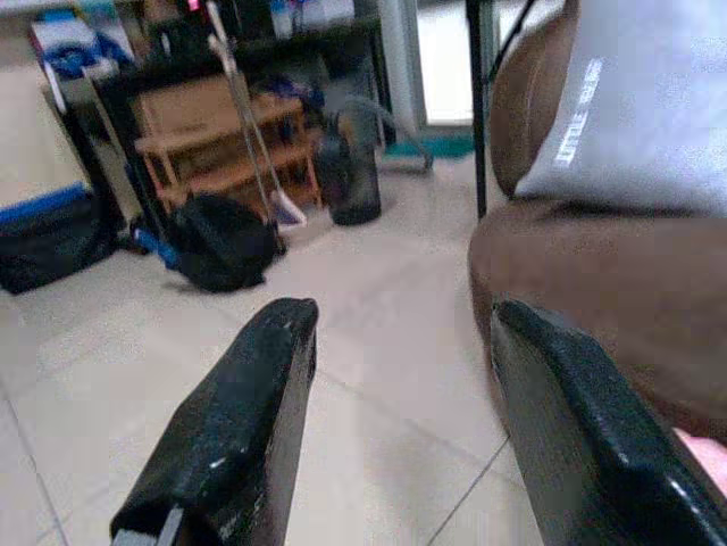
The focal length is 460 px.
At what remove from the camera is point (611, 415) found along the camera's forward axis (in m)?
0.06

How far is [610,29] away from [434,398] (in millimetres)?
687

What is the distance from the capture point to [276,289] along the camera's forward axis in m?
1.42

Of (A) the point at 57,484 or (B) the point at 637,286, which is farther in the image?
(A) the point at 57,484

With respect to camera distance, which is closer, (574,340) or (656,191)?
(574,340)

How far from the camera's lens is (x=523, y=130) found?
2.413 ft

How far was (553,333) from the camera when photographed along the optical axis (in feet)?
0.26

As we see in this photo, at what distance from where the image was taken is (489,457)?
802mm

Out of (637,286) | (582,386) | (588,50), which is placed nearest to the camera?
(582,386)

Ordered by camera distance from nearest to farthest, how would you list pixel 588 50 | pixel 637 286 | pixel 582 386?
1. pixel 582 386
2. pixel 637 286
3. pixel 588 50

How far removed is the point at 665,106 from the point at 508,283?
291 mm

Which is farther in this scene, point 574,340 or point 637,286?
point 637,286

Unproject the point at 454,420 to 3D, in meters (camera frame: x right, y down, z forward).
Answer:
(0.164, 0.278, 0.880)

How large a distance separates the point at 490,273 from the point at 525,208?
158 millimetres

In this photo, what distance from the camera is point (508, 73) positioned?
2.508 ft

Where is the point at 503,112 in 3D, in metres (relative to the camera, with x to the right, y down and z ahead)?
(0.221, -0.265, 0.759)

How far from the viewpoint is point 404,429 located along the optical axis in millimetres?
882

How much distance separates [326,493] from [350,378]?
0.27 meters

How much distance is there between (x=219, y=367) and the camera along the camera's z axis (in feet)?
0.23

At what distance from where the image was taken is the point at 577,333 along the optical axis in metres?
0.08

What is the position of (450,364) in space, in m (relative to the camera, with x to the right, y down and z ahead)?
(0.177, 0.196, 1.005)

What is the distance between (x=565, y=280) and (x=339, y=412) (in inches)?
22.17

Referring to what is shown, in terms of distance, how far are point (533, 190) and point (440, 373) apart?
474mm
